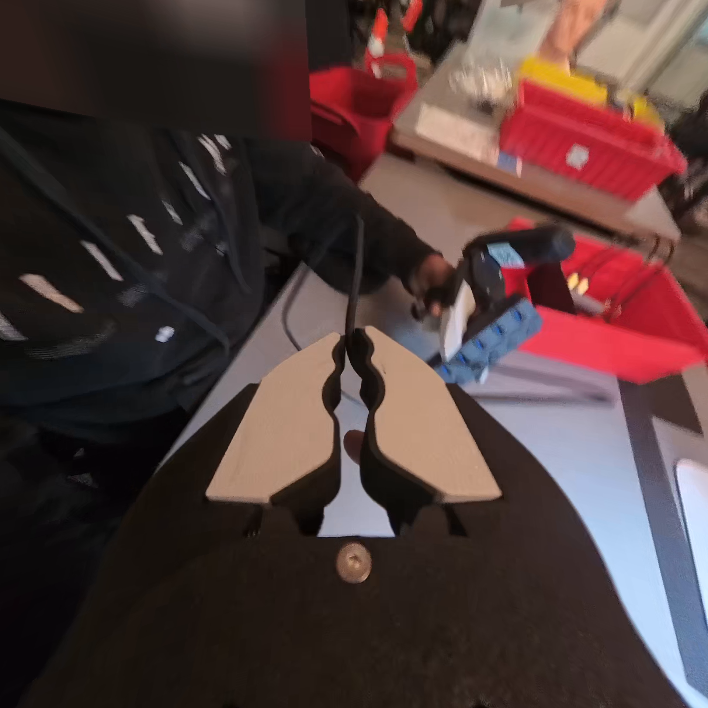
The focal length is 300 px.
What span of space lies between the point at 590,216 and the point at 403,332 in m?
0.65

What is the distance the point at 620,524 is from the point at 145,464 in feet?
1.90

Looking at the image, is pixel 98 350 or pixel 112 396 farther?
pixel 112 396

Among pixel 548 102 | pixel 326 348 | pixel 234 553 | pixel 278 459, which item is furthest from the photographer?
pixel 548 102

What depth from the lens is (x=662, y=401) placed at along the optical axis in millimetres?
486

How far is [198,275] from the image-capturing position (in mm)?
330

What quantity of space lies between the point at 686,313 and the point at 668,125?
5.05 m

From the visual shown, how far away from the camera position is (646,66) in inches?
165.00

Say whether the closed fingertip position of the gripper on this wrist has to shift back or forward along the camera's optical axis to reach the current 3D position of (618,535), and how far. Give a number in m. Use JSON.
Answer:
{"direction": "forward", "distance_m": 0.210}

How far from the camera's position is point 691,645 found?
0.31 meters

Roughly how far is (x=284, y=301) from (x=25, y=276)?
0.888 feet

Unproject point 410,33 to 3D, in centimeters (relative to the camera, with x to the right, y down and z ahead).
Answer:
(55.6, -317.2, 293.9)

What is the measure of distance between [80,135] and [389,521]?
41.4 cm

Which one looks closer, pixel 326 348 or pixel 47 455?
pixel 326 348

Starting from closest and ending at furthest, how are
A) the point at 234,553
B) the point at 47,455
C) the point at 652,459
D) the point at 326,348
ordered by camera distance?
1. the point at 234,553
2. the point at 326,348
3. the point at 47,455
4. the point at 652,459

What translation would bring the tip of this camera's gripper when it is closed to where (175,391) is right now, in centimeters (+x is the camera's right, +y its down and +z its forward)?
(-20.0, 5.1, 19.0)

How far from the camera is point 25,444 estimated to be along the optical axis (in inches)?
8.74

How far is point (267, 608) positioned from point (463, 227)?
725 mm

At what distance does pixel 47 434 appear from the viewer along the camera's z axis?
324 millimetres

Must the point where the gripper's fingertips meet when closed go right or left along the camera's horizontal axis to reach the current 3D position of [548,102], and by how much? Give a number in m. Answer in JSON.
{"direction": "right", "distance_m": 0.546}

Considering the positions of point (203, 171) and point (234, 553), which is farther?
point (203, 171)

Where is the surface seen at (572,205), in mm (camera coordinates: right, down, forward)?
(533, -361, 724)

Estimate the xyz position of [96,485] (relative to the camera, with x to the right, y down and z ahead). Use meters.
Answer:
(-0.295, 0.151, 0.341)

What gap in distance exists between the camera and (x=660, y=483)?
0.40 meters

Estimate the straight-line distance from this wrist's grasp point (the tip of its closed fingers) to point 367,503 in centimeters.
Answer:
24.2

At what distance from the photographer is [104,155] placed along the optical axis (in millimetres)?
222

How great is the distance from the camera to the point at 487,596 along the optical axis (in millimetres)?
46
